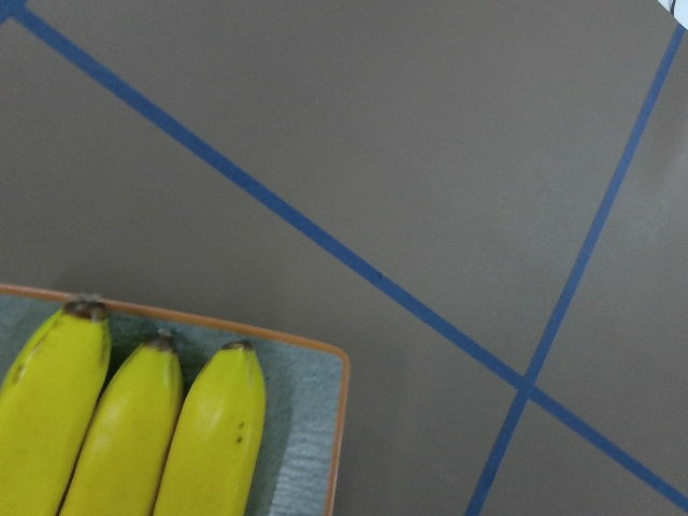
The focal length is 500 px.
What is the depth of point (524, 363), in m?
0.357
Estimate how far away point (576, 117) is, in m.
0.415
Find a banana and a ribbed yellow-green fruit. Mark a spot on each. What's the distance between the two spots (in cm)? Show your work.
Banana: pixel (218, 434), depth ≈ 21.2 cm
Ribbed yellow-green fruit: pixel (118, 472), depth ≈ 20.0 cm
Gap across the image ≈ 3.9 cm
Depth gap = 21.2 - 20.0 = 1.2 cm
Distance = √(gap across the image² + depth gap²) = √(3.9² + 1.2²) = 4.1 cm
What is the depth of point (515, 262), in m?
0.369
